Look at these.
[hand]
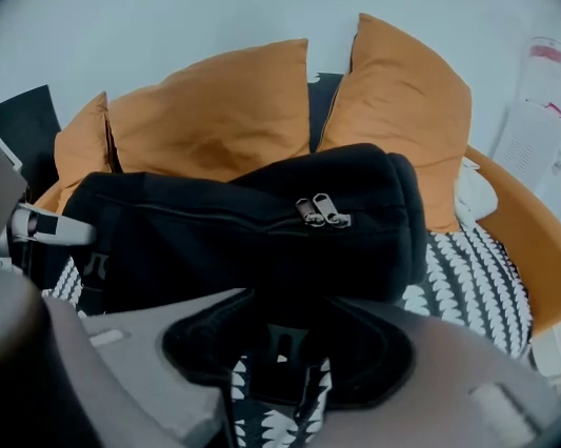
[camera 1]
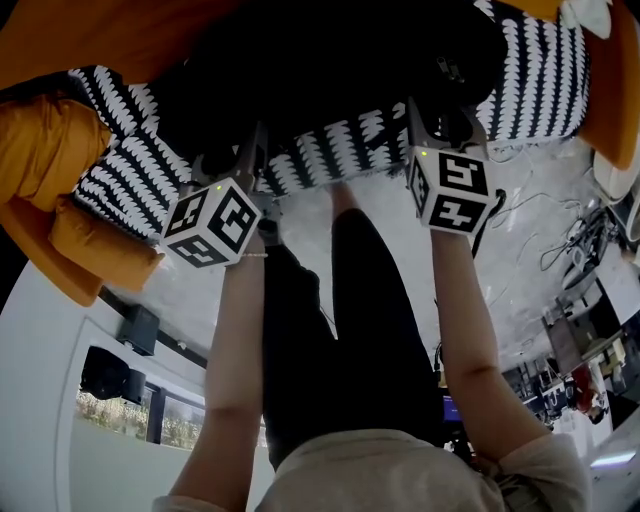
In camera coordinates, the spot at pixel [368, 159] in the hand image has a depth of 98 mm.
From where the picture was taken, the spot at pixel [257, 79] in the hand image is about 218 mm away.
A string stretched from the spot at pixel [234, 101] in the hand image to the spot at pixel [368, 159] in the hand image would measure 255 mm.
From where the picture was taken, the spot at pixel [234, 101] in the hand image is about 226 mm away.
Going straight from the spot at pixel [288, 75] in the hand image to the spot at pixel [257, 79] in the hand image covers 62 mm.
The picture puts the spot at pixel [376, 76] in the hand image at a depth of 216 mm.
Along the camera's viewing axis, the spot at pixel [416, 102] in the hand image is 210 mm out.
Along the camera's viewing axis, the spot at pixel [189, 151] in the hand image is 260 mm out.
